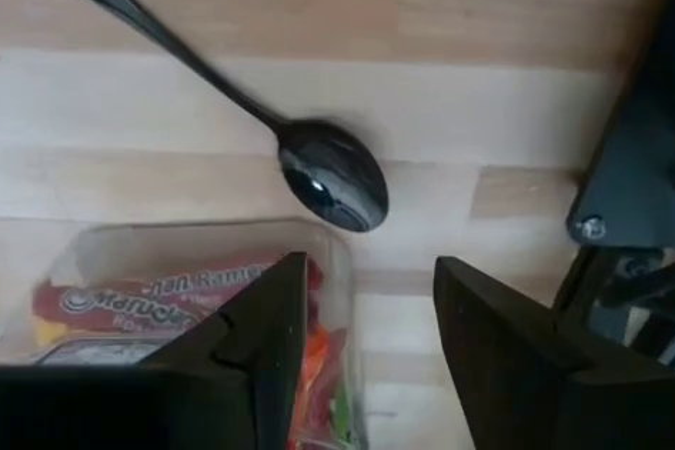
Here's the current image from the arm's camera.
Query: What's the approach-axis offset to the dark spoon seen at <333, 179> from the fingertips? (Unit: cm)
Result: About 7.8 cm.
